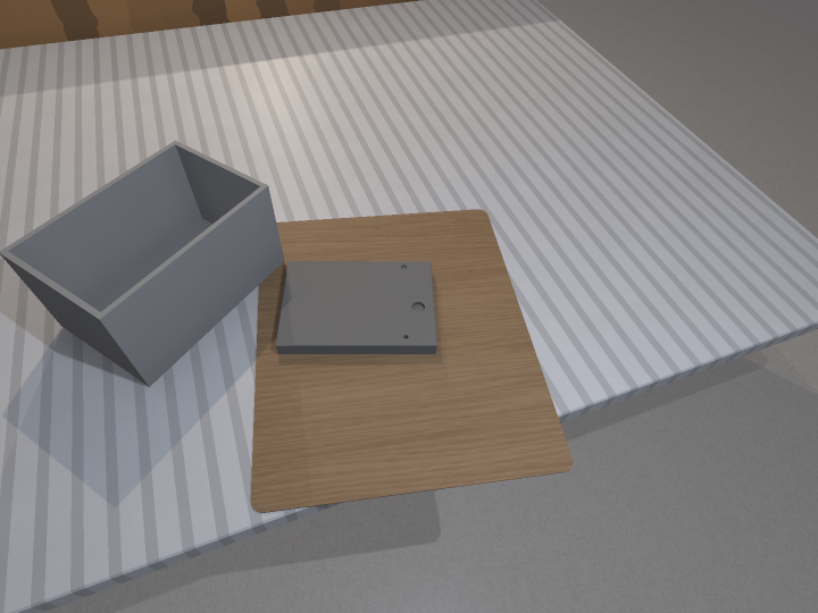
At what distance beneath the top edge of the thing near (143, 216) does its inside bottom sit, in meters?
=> 0.123
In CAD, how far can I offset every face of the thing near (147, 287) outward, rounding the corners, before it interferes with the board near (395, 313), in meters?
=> 0.017
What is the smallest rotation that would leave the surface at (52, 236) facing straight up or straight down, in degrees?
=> 90
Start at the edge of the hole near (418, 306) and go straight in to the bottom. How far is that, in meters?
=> 0.005
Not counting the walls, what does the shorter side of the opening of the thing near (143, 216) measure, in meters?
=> 0.139
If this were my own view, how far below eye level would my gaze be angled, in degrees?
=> 53
